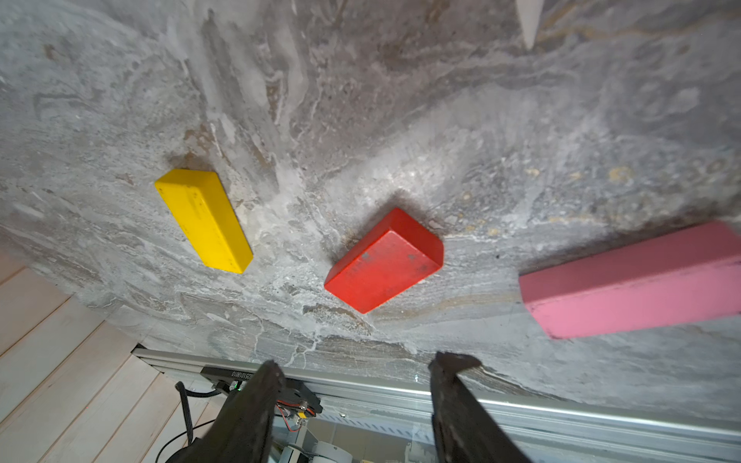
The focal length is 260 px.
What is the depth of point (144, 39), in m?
0.097
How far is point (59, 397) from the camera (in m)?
0.397
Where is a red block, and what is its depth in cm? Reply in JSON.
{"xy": [384, 260], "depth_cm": 11.5}
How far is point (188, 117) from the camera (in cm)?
11.4
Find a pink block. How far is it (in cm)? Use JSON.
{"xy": [633, 281], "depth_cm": 8.8}
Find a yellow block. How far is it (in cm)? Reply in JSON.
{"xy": [204, 220], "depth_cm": 13.3}
